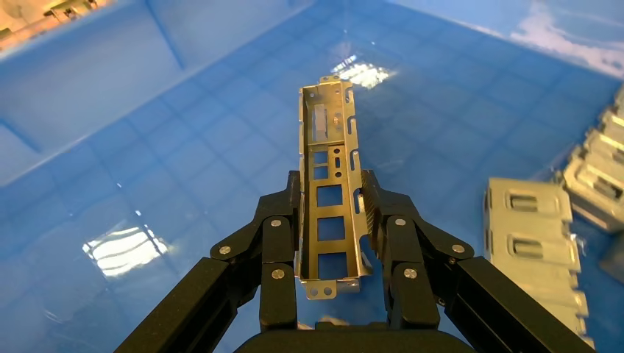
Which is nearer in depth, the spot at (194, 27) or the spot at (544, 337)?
The spot at (544, 337)
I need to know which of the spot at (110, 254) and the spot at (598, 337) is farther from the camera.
The spot at (110, 254)
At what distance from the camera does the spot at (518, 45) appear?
24.8 cm
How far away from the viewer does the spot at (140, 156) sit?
24.1 cm
